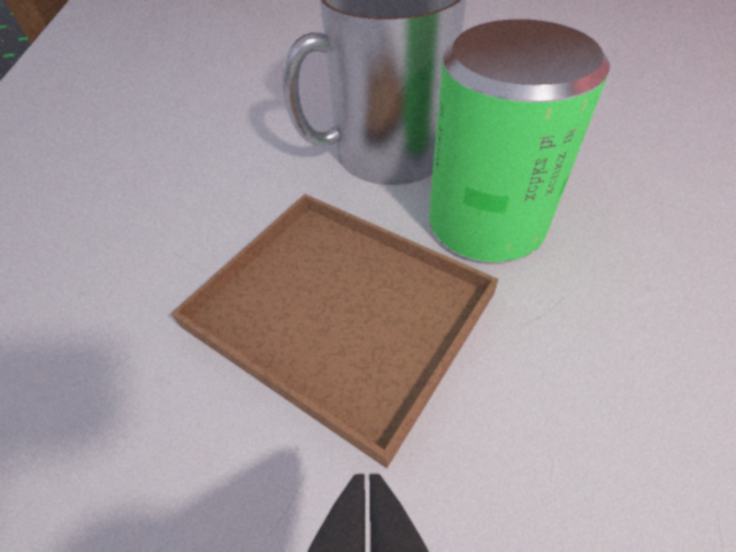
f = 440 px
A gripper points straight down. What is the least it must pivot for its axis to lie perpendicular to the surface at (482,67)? around 0°
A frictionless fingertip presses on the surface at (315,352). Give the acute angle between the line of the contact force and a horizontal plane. around 90°
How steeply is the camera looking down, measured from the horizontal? around 51°
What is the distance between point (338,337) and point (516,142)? around 0.129 meters
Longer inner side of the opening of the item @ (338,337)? around 0.131 meters
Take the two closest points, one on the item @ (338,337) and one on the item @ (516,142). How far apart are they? around 0.012 meters
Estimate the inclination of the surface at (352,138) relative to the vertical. around 0°
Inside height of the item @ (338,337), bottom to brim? around 0.011 meters
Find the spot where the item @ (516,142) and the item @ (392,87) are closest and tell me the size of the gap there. around 0.022 meters
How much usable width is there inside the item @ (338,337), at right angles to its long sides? around 0.107 meters
